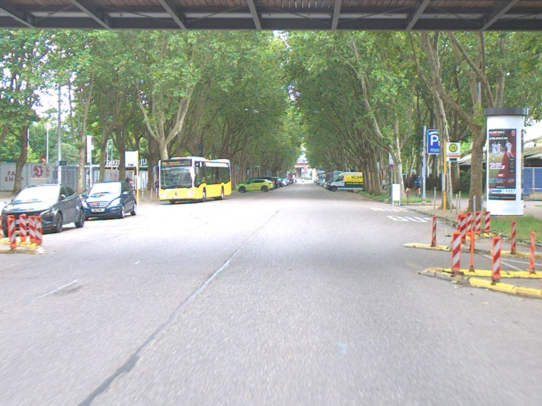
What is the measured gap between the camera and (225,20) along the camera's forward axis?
746 inches

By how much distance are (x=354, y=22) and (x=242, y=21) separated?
2.56m

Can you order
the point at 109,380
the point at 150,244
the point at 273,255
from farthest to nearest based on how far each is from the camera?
the point at 150,244 > the point at 273,255 > the point at 109,380

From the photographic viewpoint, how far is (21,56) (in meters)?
63.2

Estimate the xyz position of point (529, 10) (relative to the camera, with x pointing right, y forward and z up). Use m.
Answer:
(5.56, 17.39, 3.95)

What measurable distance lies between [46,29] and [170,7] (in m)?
3.98

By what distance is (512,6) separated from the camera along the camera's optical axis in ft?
52.3

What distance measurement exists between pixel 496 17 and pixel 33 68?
50723 mm

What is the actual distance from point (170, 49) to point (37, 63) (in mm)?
10023

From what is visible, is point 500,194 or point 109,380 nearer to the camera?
point 109,380

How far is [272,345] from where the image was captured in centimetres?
778

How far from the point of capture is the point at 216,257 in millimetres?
16192

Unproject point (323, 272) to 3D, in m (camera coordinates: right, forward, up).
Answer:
(0.87, 13.84, -1.11)

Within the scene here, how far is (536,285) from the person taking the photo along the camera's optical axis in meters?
12.6

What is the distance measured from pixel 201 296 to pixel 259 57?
63443mm

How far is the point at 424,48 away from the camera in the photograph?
4385 cm

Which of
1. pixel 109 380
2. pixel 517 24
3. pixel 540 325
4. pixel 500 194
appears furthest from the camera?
pixel 500 194

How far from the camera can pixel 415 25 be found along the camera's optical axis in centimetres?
1861

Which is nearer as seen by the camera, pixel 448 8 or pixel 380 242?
pixel 448 8

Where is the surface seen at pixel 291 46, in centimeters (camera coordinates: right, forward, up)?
(178, 7327, 1321)

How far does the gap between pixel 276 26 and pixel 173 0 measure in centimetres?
316

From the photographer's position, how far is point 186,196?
186ft

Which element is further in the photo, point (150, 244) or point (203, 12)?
point (150, 244)
